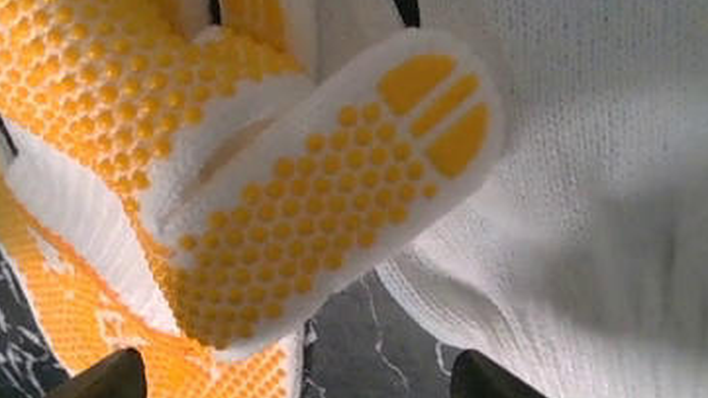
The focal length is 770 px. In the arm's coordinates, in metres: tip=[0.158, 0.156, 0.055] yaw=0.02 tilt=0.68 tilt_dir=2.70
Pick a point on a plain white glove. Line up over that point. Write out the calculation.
Plain white glove: pixel (663, 83)
Where the gripper would land: (387, 289)
Offset right in the image ≈ 0.045 m
Offset up in the image ≈ 0.055 m
Image right, in the arm's axes = (cos(yaw), sin(yaw)) = (cos(0.02), sin(0.02)) = (1.000, 0.020)
Image up, in the arm's axes = (-sin(yaw), cos(yaw)) = (-0.020, 1.000)
Move = offset right × image right + offset up × image up = 0.045 × (1.000, 0.020) + 0.055 × (-0.020, 1.000) = (0.044, 0.056) m
Goal = tip + move = (0.158, 0.156) + (0.044, 0.056) = (0.202, 0.212) m
Distance to move = √(0.044² + 0.056²) = 0.071 m
Lined up to begin with (within 0.02 m)? 0.071 ≥ 0.02, so no
